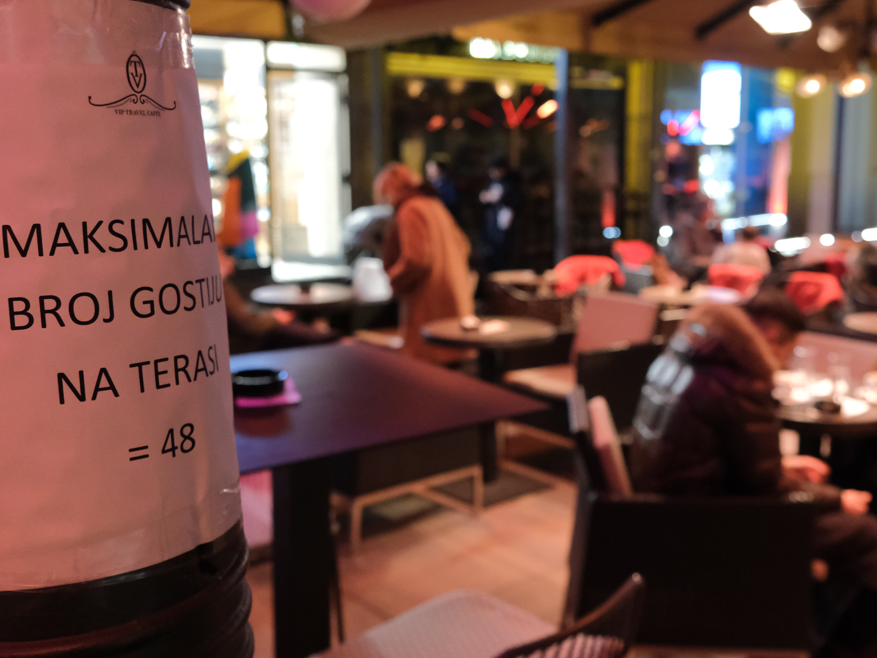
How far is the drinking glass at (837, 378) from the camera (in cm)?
324.3
